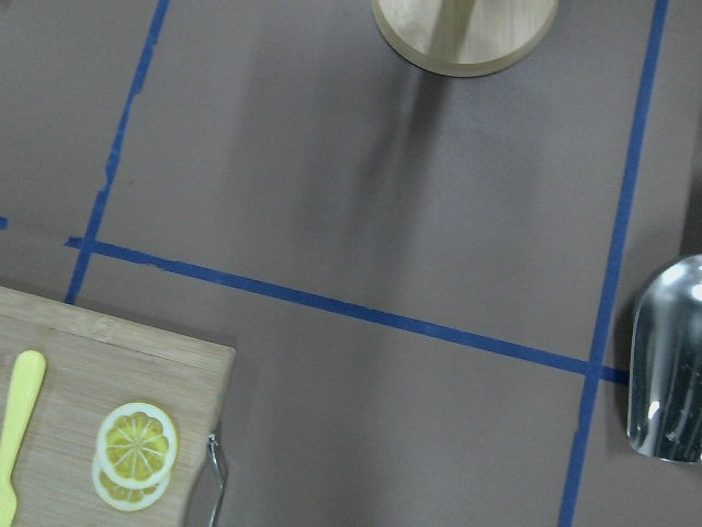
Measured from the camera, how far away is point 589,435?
1.204 ft

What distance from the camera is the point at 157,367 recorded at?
0.376 metres

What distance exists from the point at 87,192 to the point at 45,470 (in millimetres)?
213

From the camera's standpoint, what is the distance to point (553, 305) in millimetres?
380

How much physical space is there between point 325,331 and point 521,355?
0.148 m

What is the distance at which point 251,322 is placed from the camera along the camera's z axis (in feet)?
1.283

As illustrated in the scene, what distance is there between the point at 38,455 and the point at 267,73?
34.0 centimetres

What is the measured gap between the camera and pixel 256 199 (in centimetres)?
40.3

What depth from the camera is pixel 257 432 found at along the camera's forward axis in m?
0.380

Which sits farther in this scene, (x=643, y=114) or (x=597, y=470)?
(x=643, y=114)

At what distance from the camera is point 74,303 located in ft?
1.312

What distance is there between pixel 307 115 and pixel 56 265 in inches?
9.21

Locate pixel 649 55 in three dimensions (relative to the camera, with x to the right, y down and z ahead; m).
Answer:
(0.236, -0.164, 0.401)

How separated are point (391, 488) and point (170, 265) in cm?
23.8

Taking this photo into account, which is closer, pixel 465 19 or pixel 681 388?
pixel 681 388

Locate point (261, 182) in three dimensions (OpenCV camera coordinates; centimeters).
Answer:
(-7.2, -6.3, 40.5)

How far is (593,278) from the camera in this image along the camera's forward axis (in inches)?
15.00

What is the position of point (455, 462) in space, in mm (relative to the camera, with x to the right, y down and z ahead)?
(75, 147, 370)

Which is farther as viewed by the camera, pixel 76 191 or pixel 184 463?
pixel 76 191

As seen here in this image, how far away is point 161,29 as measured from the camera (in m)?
0.427

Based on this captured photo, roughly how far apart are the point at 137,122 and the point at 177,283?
13.9 centimetres

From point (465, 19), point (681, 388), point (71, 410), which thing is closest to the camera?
point (681, 388)

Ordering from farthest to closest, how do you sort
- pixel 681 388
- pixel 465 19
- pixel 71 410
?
1. pixel 465 19
2. pixel 71 410
3. pixel 681 388
